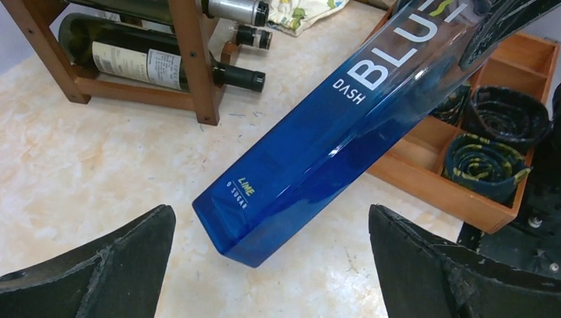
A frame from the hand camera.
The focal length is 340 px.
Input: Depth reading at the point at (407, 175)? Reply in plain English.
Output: 41.3 centimetres or so.
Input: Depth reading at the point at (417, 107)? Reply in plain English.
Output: 26.3 centimetres or so.
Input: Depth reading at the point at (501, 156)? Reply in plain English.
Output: 40.9 centimetres or so.
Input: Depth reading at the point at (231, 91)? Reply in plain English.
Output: 52.6 centimetres or so.
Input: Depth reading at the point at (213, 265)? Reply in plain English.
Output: 37.3 centimetres or so.
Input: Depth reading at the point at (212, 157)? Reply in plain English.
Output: 45.5 centimetres or so.
